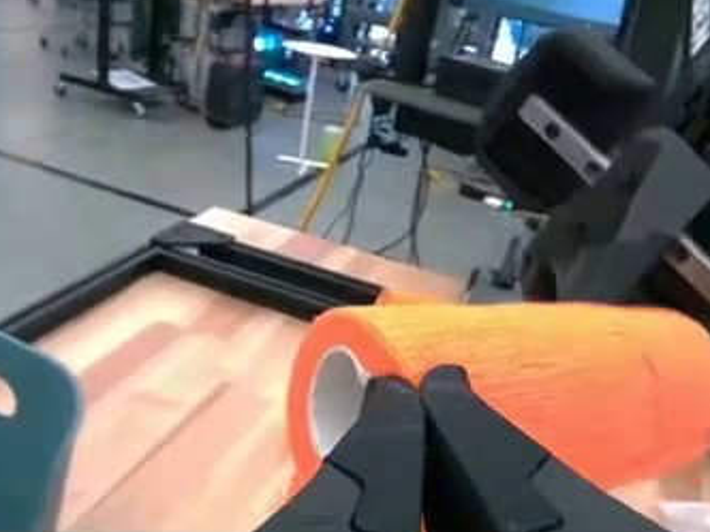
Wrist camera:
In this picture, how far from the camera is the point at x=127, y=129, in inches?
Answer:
about 159.0 inches
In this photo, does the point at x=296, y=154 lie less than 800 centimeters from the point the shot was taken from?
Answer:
yep
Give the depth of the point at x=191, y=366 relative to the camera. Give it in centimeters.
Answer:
about 52.8 centimeters
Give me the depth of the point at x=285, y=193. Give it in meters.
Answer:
about 3.529 meters
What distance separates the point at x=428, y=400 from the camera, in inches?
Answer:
about 3.6 inches
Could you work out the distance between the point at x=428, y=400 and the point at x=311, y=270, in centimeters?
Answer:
about 59.7 centimeters
